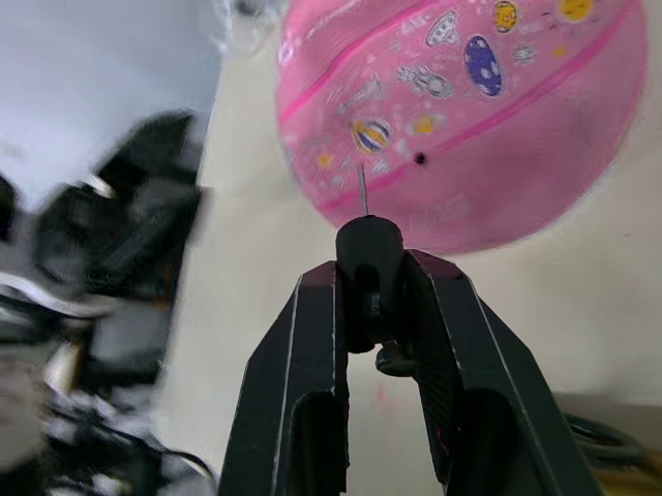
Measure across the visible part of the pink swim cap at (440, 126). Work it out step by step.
True span ≈ 15.0 cm
Endpoints: (279, 126), (627, 126)
Span in the image = 627 - 279 = 348 px
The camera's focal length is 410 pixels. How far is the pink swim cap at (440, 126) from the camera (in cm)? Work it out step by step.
Depth = focal length · true span / span in the image = 410 · 15.0 / 348 = 17.7 cm
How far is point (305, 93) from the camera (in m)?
0.19
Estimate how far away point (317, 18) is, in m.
0.17
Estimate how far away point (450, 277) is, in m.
0.08
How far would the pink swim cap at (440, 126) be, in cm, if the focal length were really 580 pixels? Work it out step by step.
Depth = focal length · true span / span in the image = 580 · 15.0 / 348 = 25.0 cm
